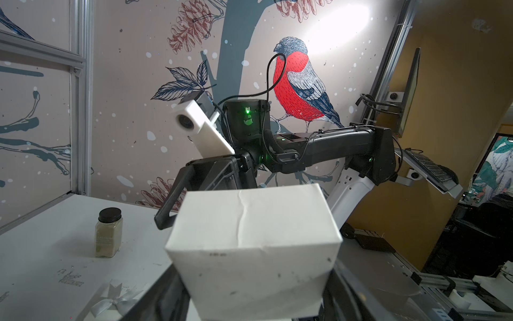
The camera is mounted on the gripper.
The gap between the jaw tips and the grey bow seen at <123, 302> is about 0.39 m.
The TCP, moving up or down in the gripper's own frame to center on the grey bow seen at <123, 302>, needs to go 0.28 m down.
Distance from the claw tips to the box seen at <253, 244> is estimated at 0.03 m.
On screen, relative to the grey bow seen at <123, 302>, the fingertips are higher.
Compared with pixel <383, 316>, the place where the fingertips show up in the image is higher.
